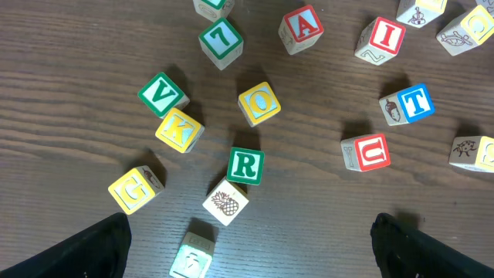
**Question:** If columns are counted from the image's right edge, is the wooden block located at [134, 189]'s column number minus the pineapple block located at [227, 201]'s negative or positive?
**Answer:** positive

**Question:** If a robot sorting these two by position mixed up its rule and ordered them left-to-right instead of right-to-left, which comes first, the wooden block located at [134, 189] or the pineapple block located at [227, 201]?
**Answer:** the wooden block

